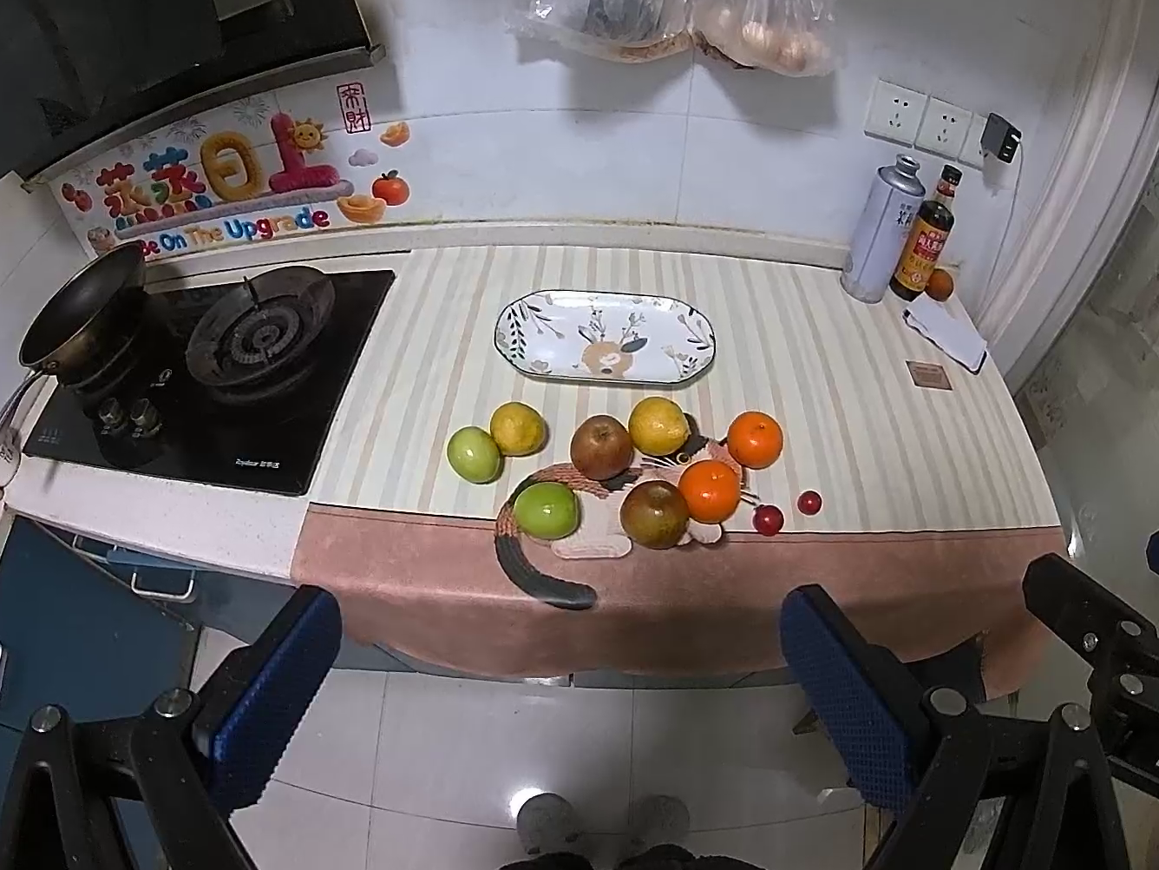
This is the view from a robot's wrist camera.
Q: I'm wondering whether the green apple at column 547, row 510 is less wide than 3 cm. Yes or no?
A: No.
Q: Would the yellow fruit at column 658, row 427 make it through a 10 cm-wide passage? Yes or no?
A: Yes.
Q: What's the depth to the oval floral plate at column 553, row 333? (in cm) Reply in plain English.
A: The distance between the lens and the oval floral plate at column 553, row 333 is 68.7 cm.
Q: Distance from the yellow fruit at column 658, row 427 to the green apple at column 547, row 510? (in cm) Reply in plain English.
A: The green apple at column 547, row 510 and the yellow fruit at column 658, row 427 are 14.5 cm apart.
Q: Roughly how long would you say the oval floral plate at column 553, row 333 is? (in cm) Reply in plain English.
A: The longest measurement of the oval floral plate at column 553, row 333 is around 28.1 cm.
